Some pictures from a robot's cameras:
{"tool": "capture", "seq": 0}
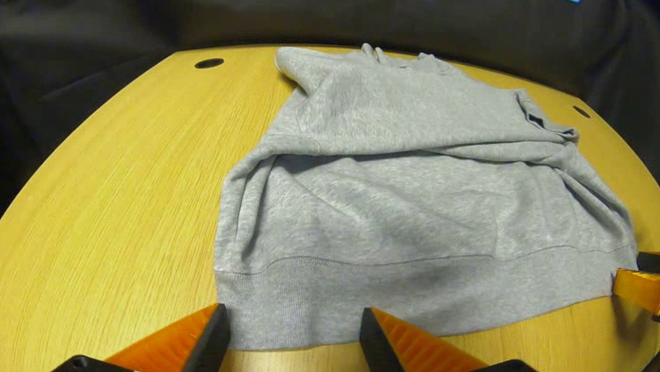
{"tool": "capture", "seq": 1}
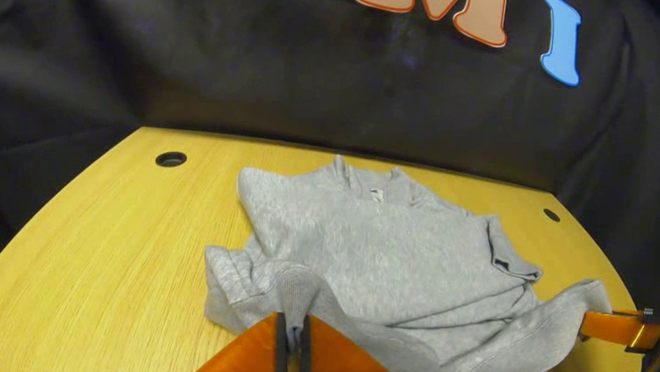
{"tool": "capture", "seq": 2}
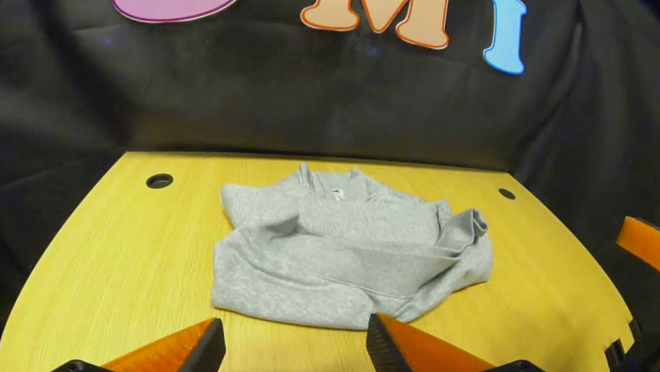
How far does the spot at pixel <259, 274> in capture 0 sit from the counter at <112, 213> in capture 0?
14.3 centimetres
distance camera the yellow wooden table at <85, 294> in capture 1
17.3 centimetres
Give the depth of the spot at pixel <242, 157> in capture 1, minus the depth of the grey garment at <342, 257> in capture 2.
11.1 centimetres
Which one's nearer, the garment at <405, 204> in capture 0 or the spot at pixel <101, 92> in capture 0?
The garment at <405, 204> in capture 0
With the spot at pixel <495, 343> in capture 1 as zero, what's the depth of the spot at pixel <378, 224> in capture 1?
13.5 centimetres
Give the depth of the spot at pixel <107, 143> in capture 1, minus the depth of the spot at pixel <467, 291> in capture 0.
29.9 centimetres
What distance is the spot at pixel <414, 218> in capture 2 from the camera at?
45.3 centimetres
